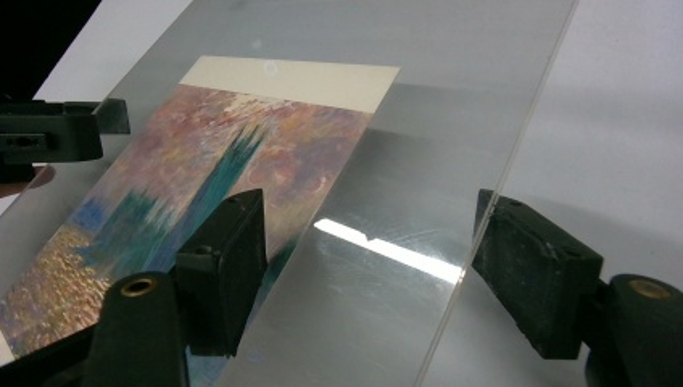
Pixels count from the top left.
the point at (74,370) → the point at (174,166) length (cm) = 11
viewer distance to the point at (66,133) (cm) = 17
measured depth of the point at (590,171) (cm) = 11
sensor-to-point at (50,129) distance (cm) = 17
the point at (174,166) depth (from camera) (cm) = 15
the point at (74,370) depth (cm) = 6
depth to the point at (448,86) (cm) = 14
